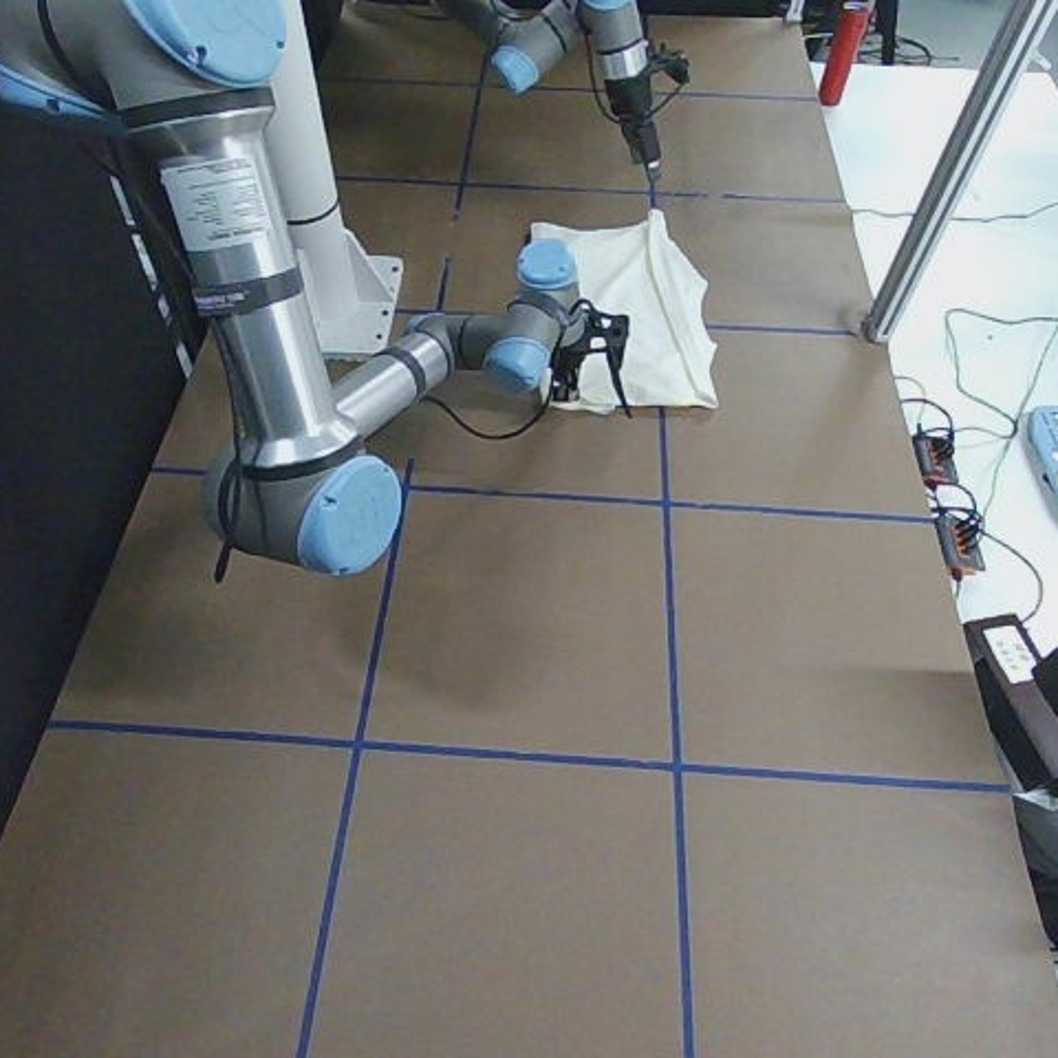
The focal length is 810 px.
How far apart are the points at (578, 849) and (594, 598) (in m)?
0.338
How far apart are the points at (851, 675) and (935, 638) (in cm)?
13.9
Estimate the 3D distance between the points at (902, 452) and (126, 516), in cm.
121.1
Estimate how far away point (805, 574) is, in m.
1.165
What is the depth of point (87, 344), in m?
1.135
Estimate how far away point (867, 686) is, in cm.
106.3
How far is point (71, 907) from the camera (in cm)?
91.4
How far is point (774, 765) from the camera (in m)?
1.003
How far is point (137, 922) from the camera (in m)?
0.904
